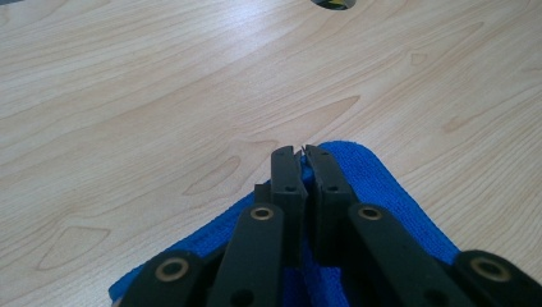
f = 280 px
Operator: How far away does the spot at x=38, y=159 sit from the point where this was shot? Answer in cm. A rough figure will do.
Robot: Relative to the camera, the spot at x=38, y=159 sits at a depth of 14 cm.
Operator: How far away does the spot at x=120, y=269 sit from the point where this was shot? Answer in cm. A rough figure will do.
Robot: Relative to the camera, the spot at x=120, y=269 sits at a depth of 13 cm.
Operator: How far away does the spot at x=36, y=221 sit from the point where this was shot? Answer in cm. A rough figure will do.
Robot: Relative to the camera, the spot at x=36, y=221 sits at a depth of 13 cm.
